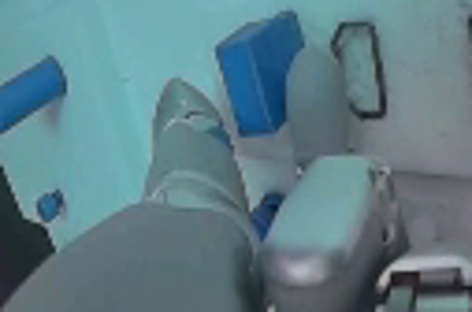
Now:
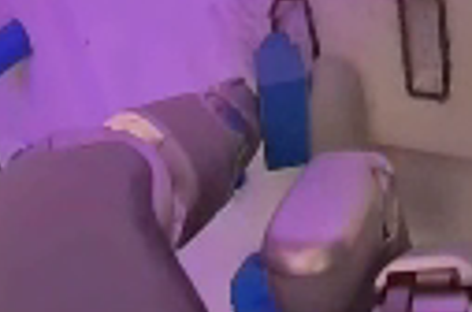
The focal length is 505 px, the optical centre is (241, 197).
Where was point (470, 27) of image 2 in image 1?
out of view
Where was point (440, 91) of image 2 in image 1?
out of view
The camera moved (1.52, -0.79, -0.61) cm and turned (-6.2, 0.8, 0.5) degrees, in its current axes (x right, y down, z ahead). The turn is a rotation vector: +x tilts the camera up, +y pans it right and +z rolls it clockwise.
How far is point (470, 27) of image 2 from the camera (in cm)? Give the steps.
Same point in image 1: out of view, so can't triangulate
Depth ≈ 10.7 cm
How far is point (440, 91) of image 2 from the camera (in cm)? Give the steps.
Same point in image 1: out of view, so can't triangulate
Depth ≈ 11.9 cm
